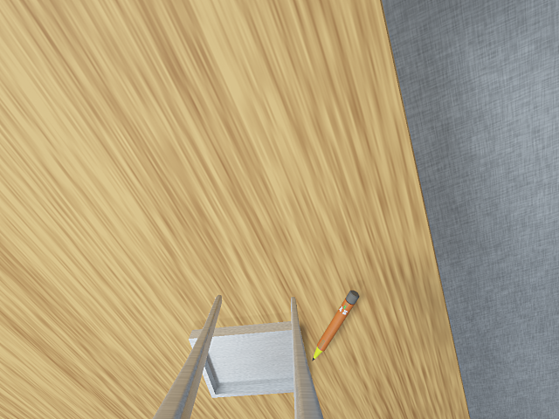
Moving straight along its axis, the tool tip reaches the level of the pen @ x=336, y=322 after 104mm.
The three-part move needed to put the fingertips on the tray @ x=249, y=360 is 27mm left, 206mm down and 110mm forward.
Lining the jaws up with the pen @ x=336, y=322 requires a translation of 71mm right and 134mm down.
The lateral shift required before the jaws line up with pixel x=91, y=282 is 192mm left.
